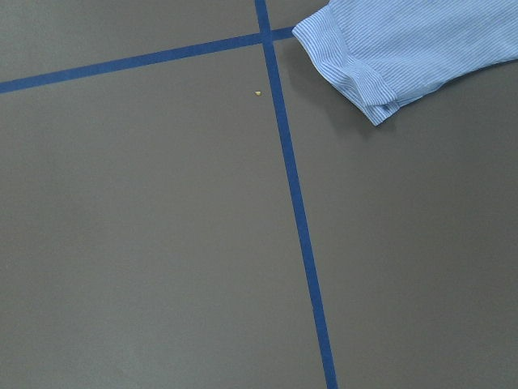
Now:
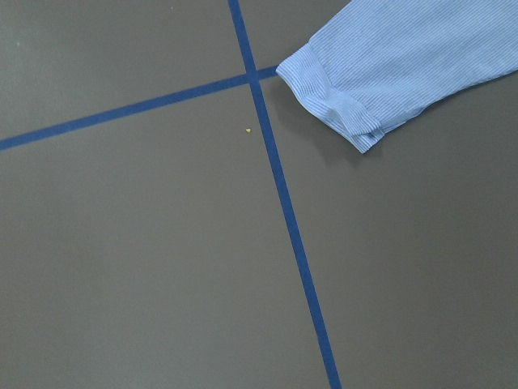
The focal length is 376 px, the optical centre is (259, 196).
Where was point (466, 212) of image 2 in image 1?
[476, 195]
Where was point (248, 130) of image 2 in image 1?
[257, 93]
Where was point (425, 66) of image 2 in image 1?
[447, 39]
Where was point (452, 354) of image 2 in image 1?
[448, 337]
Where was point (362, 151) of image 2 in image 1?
[375, 124]
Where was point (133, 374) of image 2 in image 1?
[123, 337]
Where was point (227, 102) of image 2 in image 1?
[238, 61]
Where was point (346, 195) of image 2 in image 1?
[354, 169]
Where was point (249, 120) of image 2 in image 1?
[260, 82]
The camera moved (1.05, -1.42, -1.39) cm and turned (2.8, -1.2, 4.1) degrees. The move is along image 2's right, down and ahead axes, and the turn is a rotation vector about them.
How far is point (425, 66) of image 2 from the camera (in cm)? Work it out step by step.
Match in image 1: (447, 39)
Lens distortion: small
Without the rotation = (447, 39) rotated by (-2.8, 1.2, -4.1) degrees = (442, 46)
Parallax in y = 46 - 66 = -20 px
Pixels from centre = 46 - 196 = -150 px
Depth = (focal length * move down - pixels from centre * move ahead) / parallax = (376 * (-1.42) - (-150) * (-1.39)) / (-20) = (-533.92 - 208.5) / (-20) = -742.42 / (-20) = 37.1 cm
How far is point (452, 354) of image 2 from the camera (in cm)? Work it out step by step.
Match in image 1: (448, 337)
Lens distortion: small
Without the rotation = (448, 337) rotated by (-2.8, 1.2, -4.1) degrees = (472, 345)
Parallax in x = 472 - 452 = 20 px
Pixels from centre = 472 - 259 = 213 px
Depth = (focal length * move right - pixels from centre * move ahead) / parallax = (376 * 1.05 - 213 * (-1.39)) / 20 = (394.8 - (-296.07)) / 20 = 690.87 / 20 = 34.5 cm
